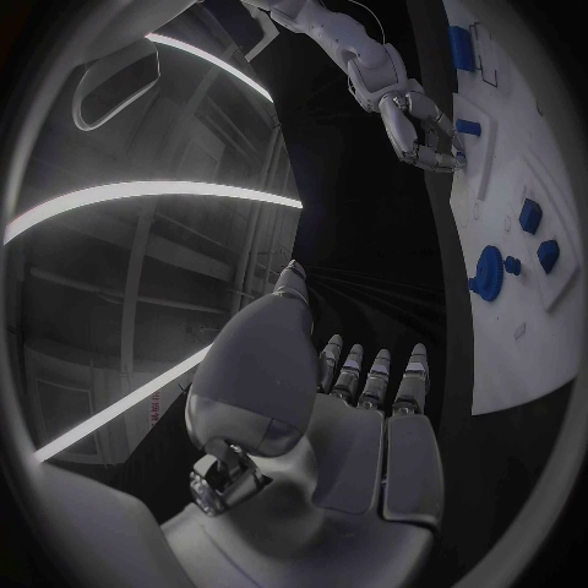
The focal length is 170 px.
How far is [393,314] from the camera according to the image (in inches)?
34.51

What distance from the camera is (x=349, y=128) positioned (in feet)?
3.416

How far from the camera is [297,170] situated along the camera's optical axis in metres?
1.578

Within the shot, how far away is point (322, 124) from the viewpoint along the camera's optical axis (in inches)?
44.69

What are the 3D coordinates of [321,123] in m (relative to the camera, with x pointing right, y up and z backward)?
(0.222, 1.201, -1.131)

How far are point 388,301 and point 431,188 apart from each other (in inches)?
24.89

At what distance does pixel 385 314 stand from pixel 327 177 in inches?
46.11

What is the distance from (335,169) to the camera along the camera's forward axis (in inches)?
53.02

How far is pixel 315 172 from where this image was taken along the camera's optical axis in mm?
1490

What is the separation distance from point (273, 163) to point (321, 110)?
1.800 m

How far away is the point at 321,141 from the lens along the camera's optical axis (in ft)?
4.082

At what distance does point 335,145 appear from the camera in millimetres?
1199

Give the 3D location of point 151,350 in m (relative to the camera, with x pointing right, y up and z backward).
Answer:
(-1.877, -0.585, -1.596)

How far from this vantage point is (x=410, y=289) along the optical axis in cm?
85.9

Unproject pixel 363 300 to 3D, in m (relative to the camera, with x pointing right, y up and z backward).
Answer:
(0.434, -0.031, -1.012)
